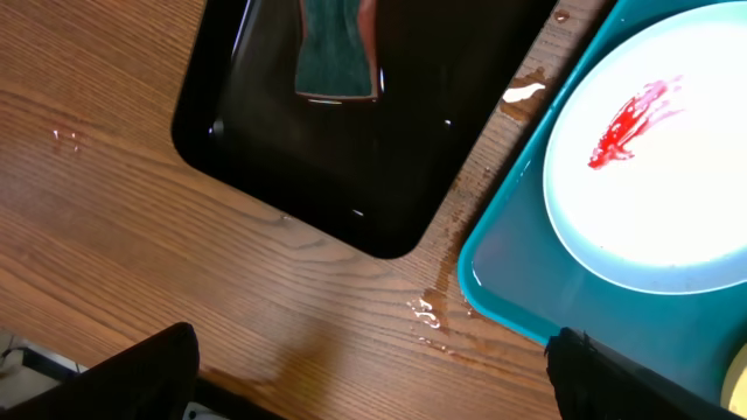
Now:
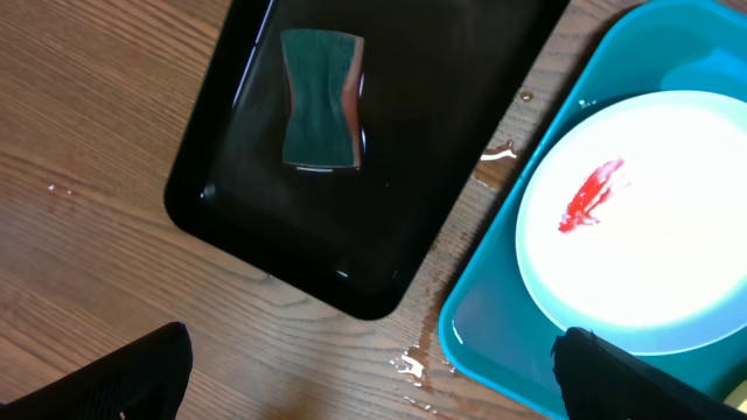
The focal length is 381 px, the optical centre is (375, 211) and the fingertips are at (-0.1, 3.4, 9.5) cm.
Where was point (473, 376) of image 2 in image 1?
[491, 317]
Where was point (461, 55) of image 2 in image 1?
out of view
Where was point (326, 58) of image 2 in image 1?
out of view
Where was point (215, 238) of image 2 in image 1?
[227, 176]
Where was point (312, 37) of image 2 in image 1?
out of view
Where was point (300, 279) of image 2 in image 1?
[316, 218]
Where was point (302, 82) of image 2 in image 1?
[315, 1]
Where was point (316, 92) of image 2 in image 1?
[331, 13]
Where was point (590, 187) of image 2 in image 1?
[626, 117]
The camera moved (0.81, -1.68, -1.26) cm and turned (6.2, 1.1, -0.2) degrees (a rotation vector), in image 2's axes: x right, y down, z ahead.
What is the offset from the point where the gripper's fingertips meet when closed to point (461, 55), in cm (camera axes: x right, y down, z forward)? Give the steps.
Match in image 1: out of view, so can't triangulate
Depth ~ 26.5 cm
Right of the camera = (x - centre x) * depth / focal length = (461 - 375) * 26.5 / 381 = 6.0 cm
Down from the camera = (y - centre y) * depth / focal length = (55 - 211) * 26.5 / 381 = -10.9 cm
From the fingertips = (right, down, depth) - fingertips = (6.0, -10.9, 26.5) - (-0.1, 3.4, 9.5) = (6.1, -14.3, 17.0) cm
Between the fingers? no
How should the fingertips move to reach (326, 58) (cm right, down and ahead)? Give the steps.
Match in image 1: out of view, so can't triangulate
Depth ~ 24.9 cm
Right of the camera = (x - centre x) * depth / focal length = (326 - 375) * 24.9 / 381 = -3.2 cm
Down from the camera = (y - centre y) * depth / focal length = (58 - 211) * 24.9 / 381 = -10.0 cm
From the fingertips = (right, down, depth) - fingertips = (-3.2, -10.0, 24.9) - (-0.1, 3.4, 9.5) = (-3.1, -13.4, 15.4) cm
Between the fingers? no
